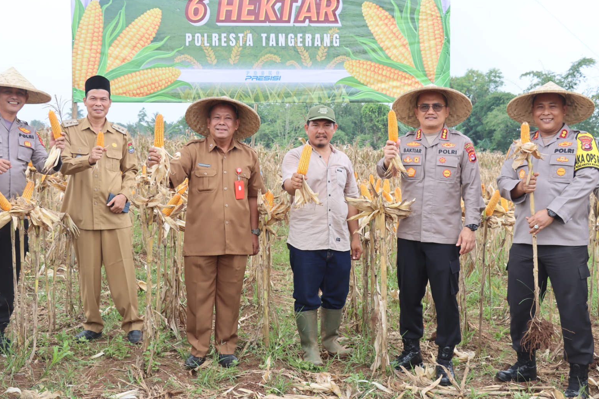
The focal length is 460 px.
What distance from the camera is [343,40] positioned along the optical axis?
9817 millimetres

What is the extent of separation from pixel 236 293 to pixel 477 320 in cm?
282

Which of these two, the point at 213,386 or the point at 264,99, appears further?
the point at 264,99

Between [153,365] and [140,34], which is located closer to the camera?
[153,365]

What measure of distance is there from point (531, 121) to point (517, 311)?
1549mm

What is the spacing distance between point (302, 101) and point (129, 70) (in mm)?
3648

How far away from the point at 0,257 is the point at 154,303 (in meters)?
1.54

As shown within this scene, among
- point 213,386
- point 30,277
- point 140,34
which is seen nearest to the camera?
point 213,386

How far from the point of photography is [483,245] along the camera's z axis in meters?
4.00

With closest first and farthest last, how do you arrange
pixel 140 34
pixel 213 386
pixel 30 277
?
pixel 213 386, pixel 30 277, pixel 140 34

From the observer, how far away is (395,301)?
5.33 meters

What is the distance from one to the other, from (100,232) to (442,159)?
9.76ft

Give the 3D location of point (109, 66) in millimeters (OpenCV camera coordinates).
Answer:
(-3916, -2742, 9450)

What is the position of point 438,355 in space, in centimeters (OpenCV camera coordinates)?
(108, 122, 357)

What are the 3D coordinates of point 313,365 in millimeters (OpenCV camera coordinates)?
(110, 1335, 3664)

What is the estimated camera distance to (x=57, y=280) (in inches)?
237

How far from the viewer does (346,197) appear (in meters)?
3.61

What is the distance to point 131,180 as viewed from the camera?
4.23 meters

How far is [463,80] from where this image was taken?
43.1 meters

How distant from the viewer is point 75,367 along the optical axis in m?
3.52

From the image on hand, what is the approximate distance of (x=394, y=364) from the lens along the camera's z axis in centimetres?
357

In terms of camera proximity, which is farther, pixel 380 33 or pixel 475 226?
pixel 380 33

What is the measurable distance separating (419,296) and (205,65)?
7.68m
